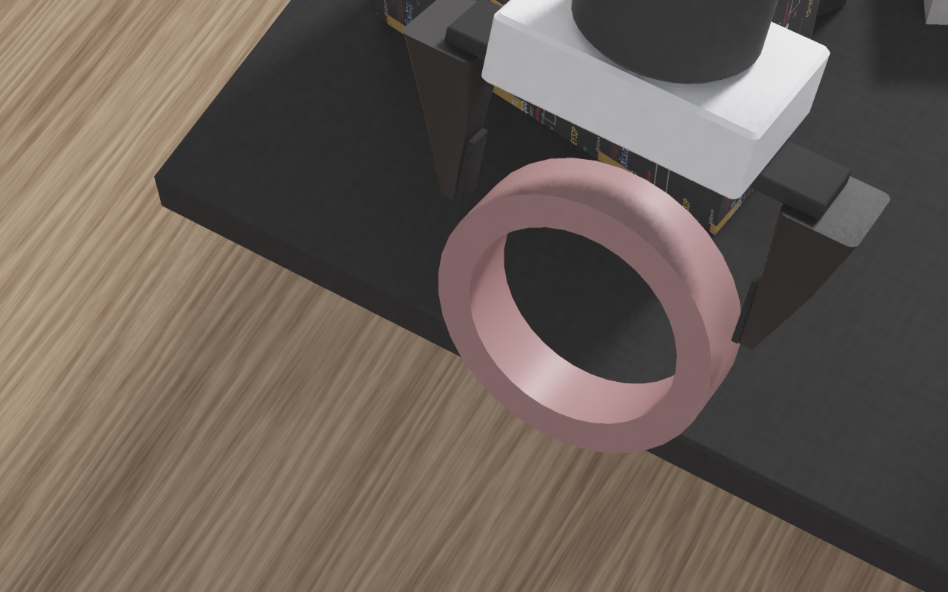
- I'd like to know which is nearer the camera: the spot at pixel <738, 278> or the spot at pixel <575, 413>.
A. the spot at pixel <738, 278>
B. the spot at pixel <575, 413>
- B. the spot at pixel <575, 413>
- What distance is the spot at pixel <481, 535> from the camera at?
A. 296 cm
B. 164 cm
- B. 164 cm
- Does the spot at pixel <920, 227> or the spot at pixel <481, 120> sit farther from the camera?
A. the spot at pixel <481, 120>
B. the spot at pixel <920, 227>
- B. the spot at pixel <920, 227>
